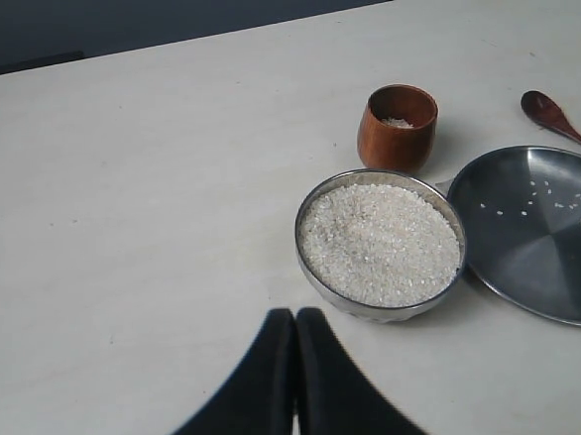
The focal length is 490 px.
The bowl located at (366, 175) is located 335 millimeters from the end effector's fingertips.
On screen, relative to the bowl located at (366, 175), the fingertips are lower.
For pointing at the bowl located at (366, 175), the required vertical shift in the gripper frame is down.
